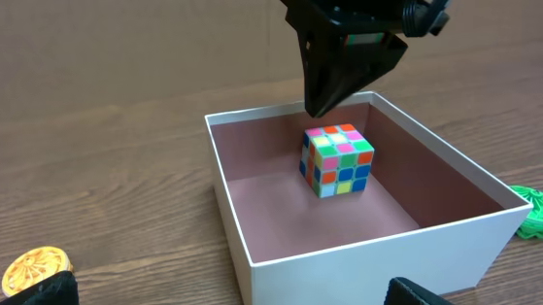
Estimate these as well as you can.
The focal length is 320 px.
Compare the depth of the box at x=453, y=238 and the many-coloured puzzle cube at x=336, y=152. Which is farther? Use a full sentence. Of the two, the box at x=453, y=238 and the many-coloured puzzle cube at x=336, y=152, the farther is the many-coloured puzzle cube.
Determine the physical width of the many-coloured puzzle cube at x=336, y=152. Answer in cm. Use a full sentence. The true width of the many-coloured puzzle cube at x=336, y=152 is 8.0 centimeters.
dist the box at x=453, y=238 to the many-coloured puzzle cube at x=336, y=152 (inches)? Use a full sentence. The many-coloured puzzle cube at x=336, y=152 lies at a distance from the box at x=453, y=238 of about 5.5 inches.
